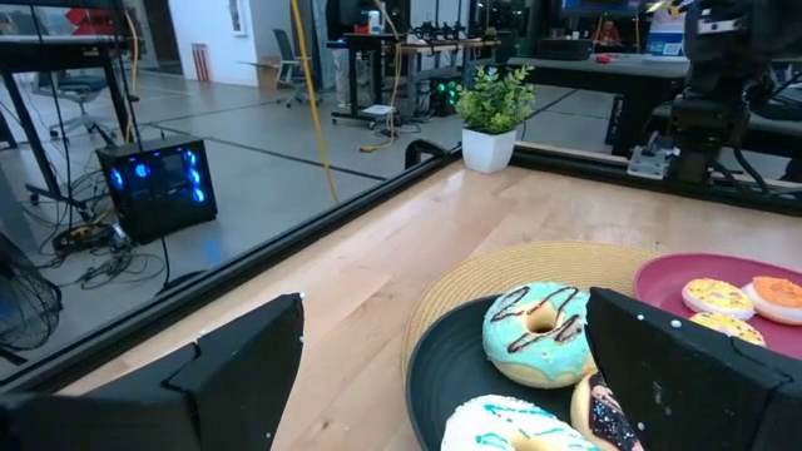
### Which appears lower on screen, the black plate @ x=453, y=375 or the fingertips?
The black plate @ x=453, y=375

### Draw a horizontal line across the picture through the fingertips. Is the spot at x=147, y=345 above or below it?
Below

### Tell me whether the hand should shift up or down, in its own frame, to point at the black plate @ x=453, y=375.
Down

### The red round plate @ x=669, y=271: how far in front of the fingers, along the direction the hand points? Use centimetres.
24.9 cm

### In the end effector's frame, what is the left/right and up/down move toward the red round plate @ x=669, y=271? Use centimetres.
Right 24.0 cm; down 11.1 cm

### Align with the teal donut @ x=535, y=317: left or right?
Right

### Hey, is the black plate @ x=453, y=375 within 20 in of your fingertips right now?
Yes

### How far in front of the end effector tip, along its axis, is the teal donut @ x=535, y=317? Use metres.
0.148 m

